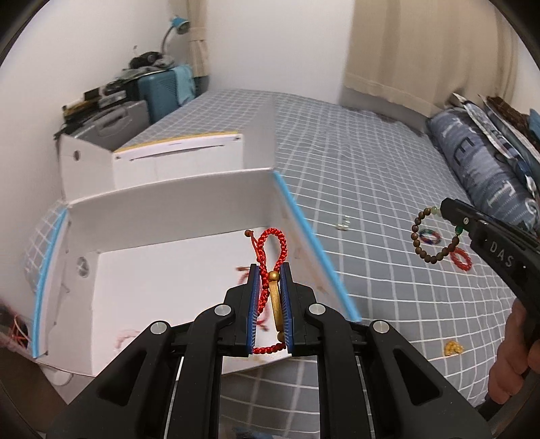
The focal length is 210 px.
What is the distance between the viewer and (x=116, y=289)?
0.249 m

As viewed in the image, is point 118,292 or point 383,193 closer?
point 118,292

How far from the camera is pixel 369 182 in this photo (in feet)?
1.803

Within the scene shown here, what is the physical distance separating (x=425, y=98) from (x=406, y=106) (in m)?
0.134

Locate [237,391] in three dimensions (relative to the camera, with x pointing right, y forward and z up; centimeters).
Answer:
(-3.7, 18.3, -20.1)

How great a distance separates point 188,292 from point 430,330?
0.396 metres

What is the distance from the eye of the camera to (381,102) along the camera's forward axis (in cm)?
94.2

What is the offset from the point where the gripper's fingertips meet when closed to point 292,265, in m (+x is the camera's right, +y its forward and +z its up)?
(0.033, 0.146, -0.024)

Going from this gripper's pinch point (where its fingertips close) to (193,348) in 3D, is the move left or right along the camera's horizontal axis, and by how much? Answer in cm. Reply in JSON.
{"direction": "left", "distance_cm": 2.3}

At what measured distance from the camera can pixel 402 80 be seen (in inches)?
28.43

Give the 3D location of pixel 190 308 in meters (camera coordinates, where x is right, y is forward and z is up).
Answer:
(-0.108, 0.254, -0.119)

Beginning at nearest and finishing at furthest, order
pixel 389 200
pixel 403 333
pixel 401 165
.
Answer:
1. pixel 403 333
2. pixel 389 200
3. pixel 401 165

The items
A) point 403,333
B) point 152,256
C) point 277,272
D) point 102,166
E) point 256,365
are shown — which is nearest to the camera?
point 277,272

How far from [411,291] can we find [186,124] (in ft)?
3.120

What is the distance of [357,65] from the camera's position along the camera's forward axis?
2.536 feet

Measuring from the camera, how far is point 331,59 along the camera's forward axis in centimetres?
86.0

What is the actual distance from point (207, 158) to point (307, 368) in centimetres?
47.0

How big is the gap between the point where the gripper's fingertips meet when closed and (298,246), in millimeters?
119

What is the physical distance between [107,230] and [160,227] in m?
0.096

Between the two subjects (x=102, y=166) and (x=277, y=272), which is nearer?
(x=277, y=272)

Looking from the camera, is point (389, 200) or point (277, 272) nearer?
point (277, 272)

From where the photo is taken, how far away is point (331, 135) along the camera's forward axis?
794mm

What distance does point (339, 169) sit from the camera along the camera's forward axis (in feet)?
1.907

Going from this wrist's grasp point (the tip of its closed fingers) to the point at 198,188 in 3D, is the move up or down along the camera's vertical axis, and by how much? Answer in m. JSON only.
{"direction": "up", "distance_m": 0.081}

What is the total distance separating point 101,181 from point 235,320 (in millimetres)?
452

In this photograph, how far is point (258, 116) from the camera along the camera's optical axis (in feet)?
1.168

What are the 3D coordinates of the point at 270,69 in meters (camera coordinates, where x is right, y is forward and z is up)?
(0.012, 0.985, 0.901)
